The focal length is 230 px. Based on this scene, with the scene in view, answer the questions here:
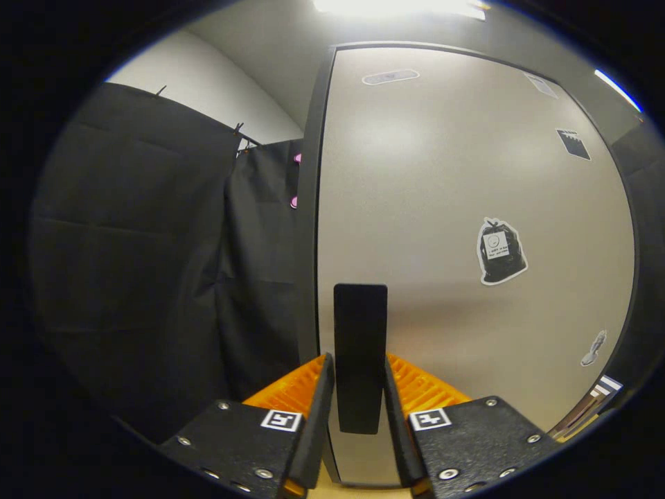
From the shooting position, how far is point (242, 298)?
85.0cm

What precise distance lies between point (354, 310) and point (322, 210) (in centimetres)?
8.3

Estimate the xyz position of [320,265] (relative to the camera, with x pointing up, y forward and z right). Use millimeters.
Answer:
(-12, 158, -9)

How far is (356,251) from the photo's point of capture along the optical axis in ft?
0.502

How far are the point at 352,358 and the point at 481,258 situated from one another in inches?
4.57

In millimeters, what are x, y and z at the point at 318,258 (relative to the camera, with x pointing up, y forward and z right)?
(-7, 159, -10)

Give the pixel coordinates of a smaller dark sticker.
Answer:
[574, 144]

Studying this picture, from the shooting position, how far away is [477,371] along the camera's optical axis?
0.398 feet

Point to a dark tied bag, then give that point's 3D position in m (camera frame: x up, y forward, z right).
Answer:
(502,251), at (-0.001, 0.126, 0.117)

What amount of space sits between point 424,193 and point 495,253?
70mm

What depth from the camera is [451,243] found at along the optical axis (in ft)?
0.450

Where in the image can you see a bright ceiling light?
(396, 6)

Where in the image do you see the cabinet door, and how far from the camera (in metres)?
[465, 207], 0.136 metres

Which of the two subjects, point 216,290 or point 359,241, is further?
point 216,290

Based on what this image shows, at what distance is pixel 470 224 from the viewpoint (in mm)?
134

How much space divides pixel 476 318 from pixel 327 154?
0.179 meters

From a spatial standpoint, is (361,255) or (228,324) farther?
(228,324)

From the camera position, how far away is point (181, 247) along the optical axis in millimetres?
776

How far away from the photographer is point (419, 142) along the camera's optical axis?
0.148 m

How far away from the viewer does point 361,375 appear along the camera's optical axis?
0.417ft
